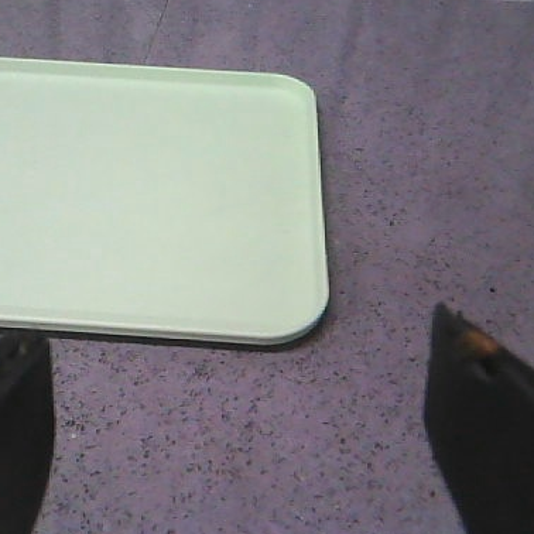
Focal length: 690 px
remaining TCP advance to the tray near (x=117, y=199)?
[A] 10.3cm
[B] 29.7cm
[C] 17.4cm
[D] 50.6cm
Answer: [B]
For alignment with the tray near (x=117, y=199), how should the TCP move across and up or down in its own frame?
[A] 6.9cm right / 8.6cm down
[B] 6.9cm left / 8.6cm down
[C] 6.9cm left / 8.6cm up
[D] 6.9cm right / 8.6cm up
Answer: [B]
